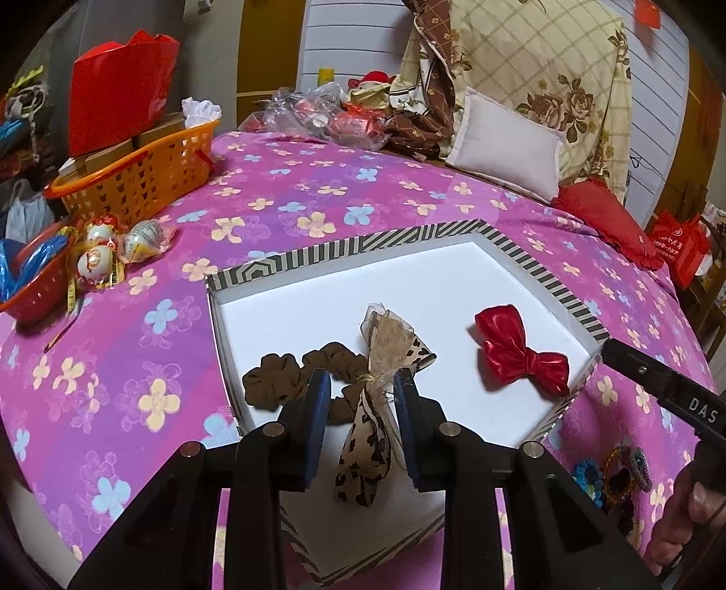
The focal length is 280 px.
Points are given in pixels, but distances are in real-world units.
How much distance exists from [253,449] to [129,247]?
12.16 inches

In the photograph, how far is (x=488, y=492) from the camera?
0.164ft

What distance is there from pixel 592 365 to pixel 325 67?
1294 mm

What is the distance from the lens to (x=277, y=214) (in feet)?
1.078

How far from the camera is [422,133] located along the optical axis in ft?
2.431

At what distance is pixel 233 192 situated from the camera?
0.404 meters

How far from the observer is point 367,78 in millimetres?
819

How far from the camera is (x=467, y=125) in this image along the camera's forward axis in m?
0.773

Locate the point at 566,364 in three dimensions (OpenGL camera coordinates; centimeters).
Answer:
(18.0, -5.2, -19.5)

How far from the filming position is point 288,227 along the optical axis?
32.0cm

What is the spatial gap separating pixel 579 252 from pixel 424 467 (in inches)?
22.70

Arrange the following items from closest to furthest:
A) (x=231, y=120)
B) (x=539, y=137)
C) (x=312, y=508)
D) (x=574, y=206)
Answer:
1. (x=312, y=508)
2. (x=574, y=206)
3. (x=539, y=137)
4. (x=231, y=120)

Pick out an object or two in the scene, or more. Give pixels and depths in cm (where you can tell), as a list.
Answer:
- red bowl (31, 277)
- orange basket (136, 181)
- red satin bow (522, 351): 20.2 cm
- striped-rim box (317, 256): 25.3 cm

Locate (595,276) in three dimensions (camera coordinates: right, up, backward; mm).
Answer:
(425, 52, -378)

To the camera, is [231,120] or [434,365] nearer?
[434,365]

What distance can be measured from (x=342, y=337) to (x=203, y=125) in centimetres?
41.8

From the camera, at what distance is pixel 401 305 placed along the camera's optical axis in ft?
0.839

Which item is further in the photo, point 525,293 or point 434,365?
point 525,293
